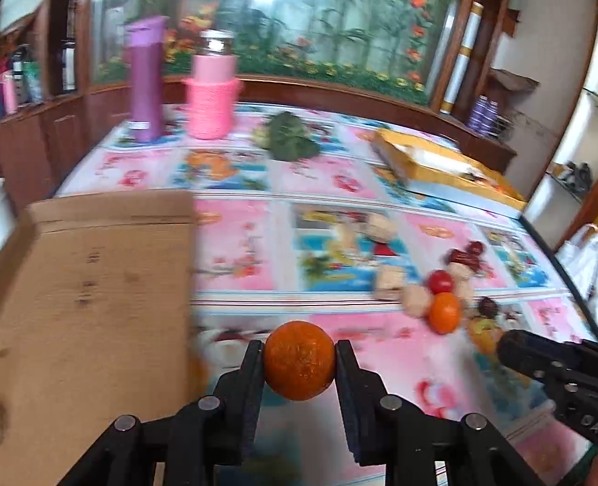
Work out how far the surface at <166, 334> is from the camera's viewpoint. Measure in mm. Around 174 millimetres
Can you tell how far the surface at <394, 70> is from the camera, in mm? Around 1231 millimetres
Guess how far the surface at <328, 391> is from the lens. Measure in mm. Around 167 millimetres
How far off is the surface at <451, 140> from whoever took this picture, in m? Around 1.334 metres
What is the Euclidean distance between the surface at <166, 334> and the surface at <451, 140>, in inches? Around 63.6 inches
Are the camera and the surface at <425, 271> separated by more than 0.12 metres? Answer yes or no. Yes
